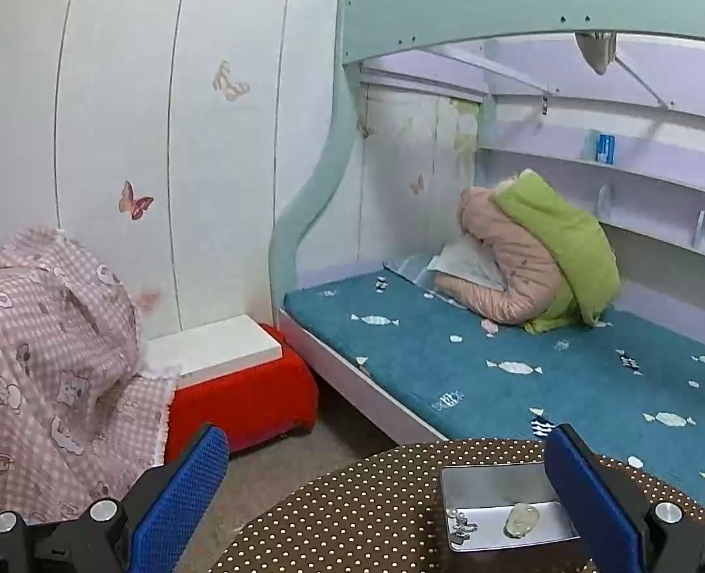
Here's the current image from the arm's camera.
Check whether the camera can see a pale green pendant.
Yes.

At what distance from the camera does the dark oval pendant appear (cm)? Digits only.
Not in the image.

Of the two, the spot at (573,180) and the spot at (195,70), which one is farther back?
spot at (573,180)

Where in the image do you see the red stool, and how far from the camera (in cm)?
(243,397), 121.2 cm

